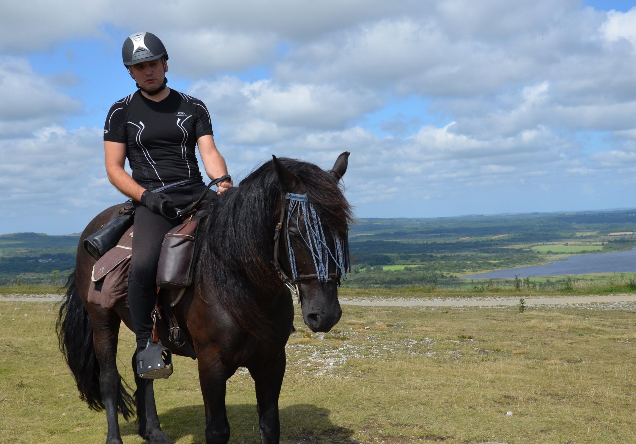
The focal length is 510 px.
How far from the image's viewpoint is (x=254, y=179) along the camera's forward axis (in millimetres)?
3951

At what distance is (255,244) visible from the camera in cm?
371

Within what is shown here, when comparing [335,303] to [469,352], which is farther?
[469,352]

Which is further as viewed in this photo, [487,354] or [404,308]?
[404,308]

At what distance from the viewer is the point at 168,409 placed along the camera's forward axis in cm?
698

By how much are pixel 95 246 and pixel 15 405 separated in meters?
3.71

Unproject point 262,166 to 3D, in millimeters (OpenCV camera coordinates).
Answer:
(-432, -432, 4004)

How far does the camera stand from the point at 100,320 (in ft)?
17.5

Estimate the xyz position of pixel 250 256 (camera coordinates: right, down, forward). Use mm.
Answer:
(-489, 255, 3748)

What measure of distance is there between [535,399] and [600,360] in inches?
161

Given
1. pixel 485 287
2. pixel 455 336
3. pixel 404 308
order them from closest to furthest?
pixel 455 336, pixel 404 308, pixel 485 287

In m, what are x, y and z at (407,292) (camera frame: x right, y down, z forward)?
(6.20, 4.83, 35.44)

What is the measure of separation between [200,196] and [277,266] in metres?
1.29

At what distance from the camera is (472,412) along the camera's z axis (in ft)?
21.9

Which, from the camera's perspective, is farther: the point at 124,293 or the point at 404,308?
the point at 404,308

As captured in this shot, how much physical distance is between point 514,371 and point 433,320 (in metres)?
8.66

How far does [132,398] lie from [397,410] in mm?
3373

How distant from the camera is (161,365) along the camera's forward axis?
4.14 m

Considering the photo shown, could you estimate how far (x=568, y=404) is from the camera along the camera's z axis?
23.4 ft

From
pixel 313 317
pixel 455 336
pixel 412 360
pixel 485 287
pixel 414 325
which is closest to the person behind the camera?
pixel 313 317

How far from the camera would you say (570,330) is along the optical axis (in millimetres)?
15133

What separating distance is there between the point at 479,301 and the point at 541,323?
13.9 meters

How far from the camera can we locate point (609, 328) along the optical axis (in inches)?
623
